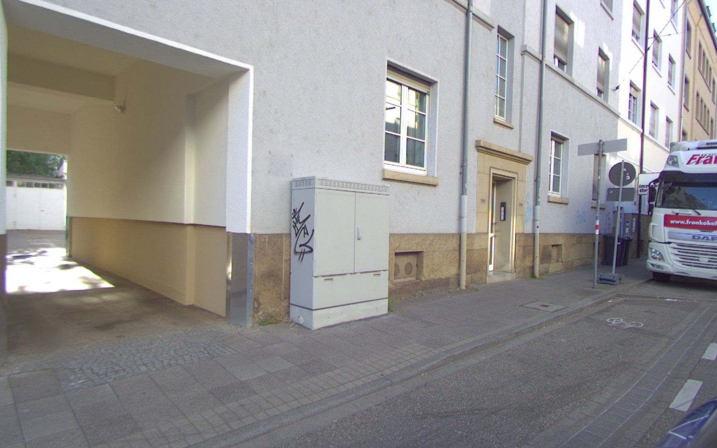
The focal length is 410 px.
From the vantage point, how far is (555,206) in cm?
1173

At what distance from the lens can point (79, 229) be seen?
11.8m

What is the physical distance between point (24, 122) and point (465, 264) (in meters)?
12.5

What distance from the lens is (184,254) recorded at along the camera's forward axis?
636cm

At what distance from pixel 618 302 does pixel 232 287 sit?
7123 millimetres

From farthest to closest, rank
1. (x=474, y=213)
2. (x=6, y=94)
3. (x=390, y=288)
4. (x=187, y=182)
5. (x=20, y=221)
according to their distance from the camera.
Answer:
(x=20, y=221), (x=474, y=213), (x=390, y=288), (x=187, y=182), (x=6, y=94)

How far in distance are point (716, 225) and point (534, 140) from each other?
4642mm

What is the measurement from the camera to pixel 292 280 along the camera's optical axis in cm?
547

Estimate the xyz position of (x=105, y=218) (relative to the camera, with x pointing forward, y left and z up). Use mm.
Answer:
(9652, 5960, 126)

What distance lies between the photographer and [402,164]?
7.39 metres

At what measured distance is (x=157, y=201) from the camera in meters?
7.00

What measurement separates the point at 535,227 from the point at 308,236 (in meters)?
7.74

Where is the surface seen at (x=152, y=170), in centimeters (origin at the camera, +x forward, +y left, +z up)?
(716, 359, 90)

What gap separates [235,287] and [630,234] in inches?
589

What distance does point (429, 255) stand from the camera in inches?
301

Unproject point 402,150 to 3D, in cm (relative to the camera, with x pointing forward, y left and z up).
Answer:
(738, -79, 126)

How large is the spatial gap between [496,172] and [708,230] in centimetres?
555

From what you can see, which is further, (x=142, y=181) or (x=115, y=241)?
(x=115, y=241)

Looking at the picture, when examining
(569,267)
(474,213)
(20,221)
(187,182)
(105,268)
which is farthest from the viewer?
(20,221)

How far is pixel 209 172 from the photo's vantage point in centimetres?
582

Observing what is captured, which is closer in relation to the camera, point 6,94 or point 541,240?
point 6,94

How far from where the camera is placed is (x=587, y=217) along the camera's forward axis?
13.7m

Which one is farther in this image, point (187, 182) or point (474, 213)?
point (474, 213)
